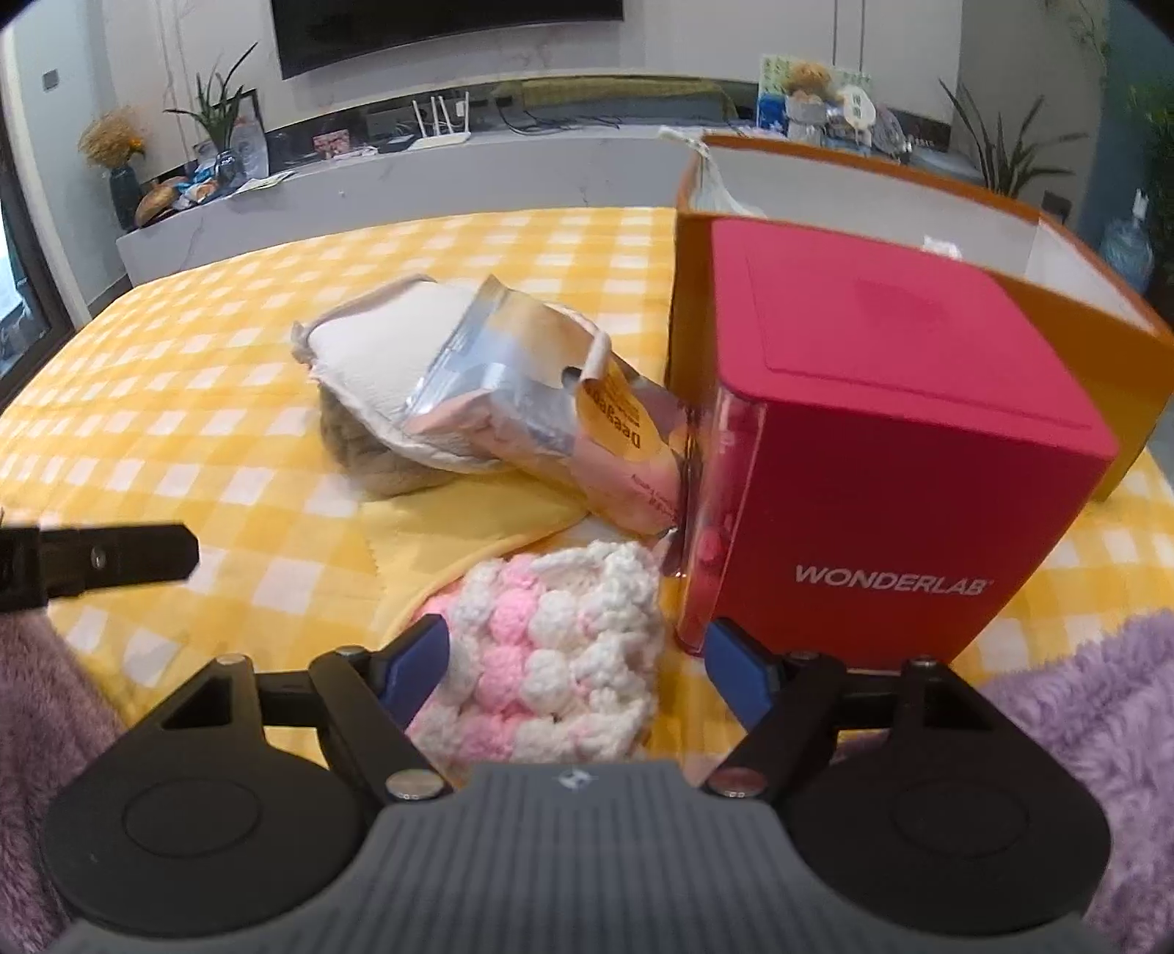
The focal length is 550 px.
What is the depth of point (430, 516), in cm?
22.4
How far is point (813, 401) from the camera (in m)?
0.10
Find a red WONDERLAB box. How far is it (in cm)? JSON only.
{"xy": [899, 448], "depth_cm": 10.6}
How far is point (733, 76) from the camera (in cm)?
133.3
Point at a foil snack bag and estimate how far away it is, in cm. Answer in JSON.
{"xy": [527, 385], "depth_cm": 18.2}
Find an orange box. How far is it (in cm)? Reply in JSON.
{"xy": [833, 180], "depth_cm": 31.5}
